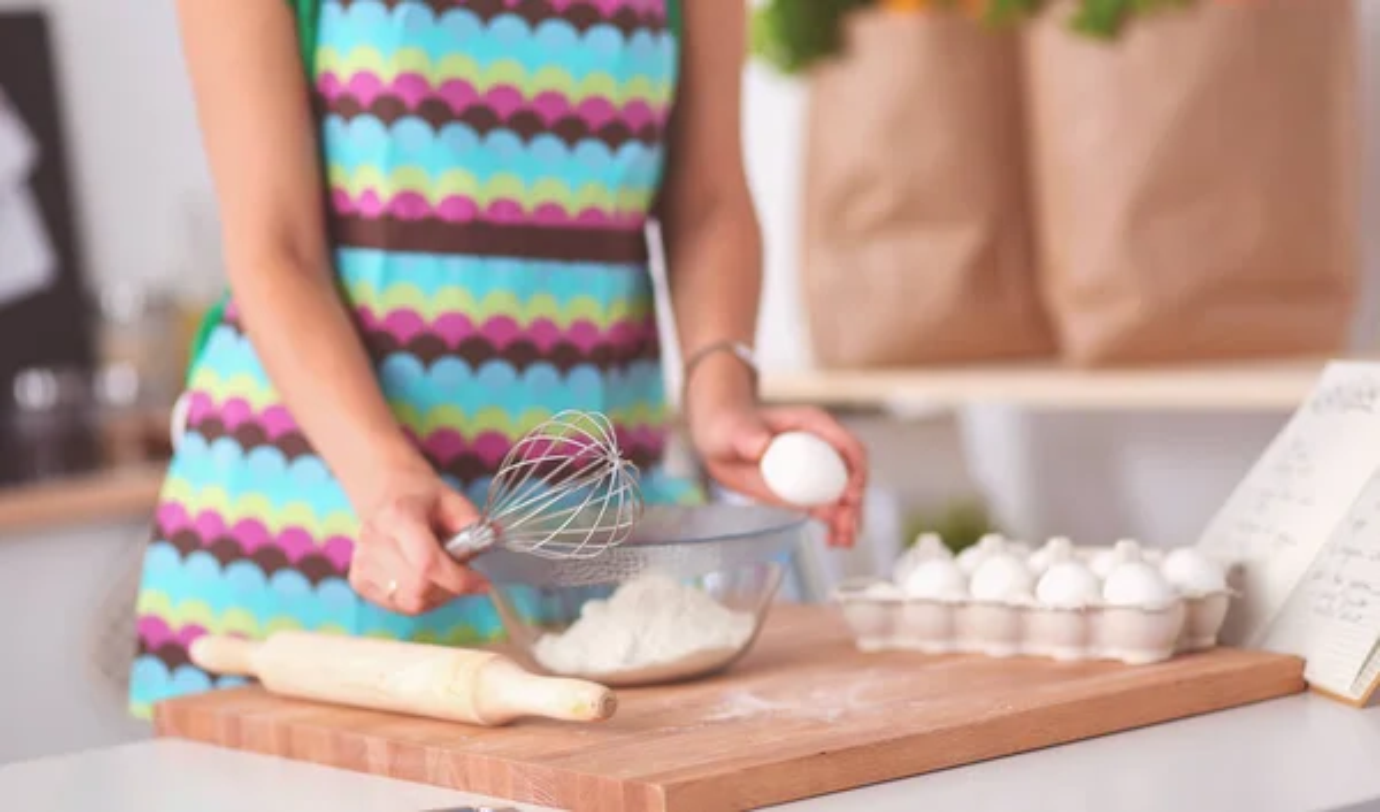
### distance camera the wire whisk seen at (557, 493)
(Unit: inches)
88.5in.

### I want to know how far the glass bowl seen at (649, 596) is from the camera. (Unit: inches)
85.4in.

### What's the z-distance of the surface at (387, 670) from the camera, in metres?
2.087m.

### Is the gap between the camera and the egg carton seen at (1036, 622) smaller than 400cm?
Yes.

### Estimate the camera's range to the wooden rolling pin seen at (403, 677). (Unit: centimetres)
207.3cm.

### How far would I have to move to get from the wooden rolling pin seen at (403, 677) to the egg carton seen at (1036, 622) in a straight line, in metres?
0.403m.

